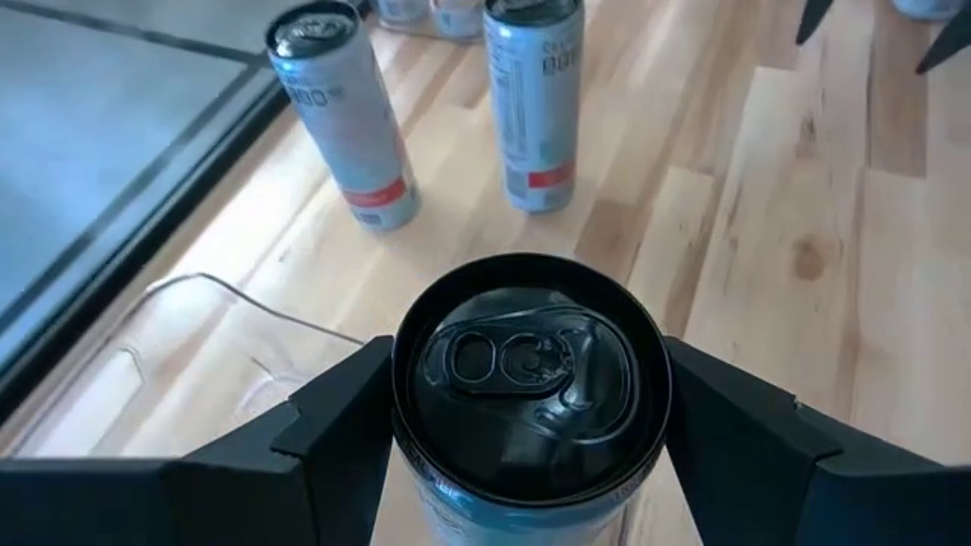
Query: Figure out the distance from the fingertips to the black-topped soda can seen at 534,370. (Unit: cm)
Result: 1.7 cm.
Query: Is the silvery soda can seen at 322,53 left or right of the gripper, and by how much, in cm?
Result: 10.1 cm left.
Query: Give the vertical distance between the gripper's pointing direction and the silvery soda can seen at 322,53 in the hand-mounted camera view. (Unit: cm)
Result: 7.9 cm up.
Query: If the end effector travels 8 cm straight along where it's pointed, does it stop short of the silvery soda can seen at 322,53?
Result: Yep.
